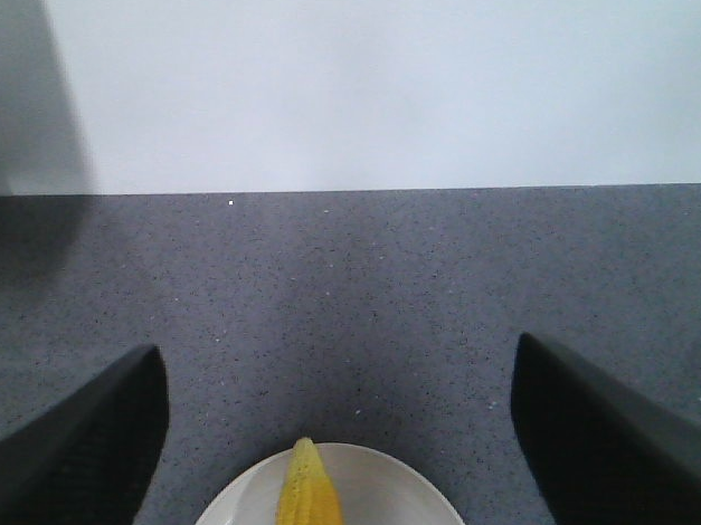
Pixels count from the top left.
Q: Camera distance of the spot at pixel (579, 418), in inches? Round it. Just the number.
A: 4
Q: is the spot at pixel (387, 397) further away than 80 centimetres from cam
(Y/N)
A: N.
